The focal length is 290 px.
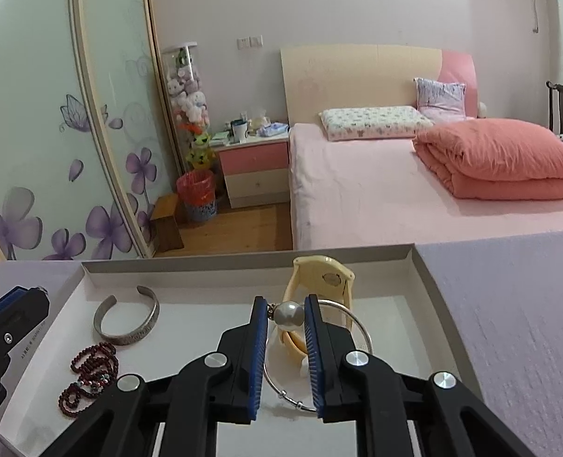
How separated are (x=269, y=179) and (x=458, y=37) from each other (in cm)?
184.7

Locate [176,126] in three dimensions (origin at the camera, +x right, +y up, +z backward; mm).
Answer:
(-738, 717, -1842)

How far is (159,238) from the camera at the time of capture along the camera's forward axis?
63.16 inches

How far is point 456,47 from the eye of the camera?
1557 millimetres

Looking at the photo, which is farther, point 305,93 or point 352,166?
point 305,93

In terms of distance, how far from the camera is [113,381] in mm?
162

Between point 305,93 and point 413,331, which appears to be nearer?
point 413,331

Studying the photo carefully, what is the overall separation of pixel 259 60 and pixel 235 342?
2.046 m

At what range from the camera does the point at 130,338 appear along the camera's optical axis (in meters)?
0.199

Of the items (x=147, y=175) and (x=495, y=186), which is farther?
(x=147, y=175)

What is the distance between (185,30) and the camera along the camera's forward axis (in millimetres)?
1599

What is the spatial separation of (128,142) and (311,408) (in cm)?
165.6

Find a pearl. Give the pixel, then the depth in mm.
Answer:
(290, 314), 122 mm

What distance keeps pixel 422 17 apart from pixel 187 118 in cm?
185.6

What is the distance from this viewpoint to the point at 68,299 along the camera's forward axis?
0.721 ft

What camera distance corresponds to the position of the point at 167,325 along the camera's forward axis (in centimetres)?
21.6

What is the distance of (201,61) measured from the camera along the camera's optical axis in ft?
5.683

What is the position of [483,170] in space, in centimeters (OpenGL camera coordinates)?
(69.5, 20.4, -79.9)
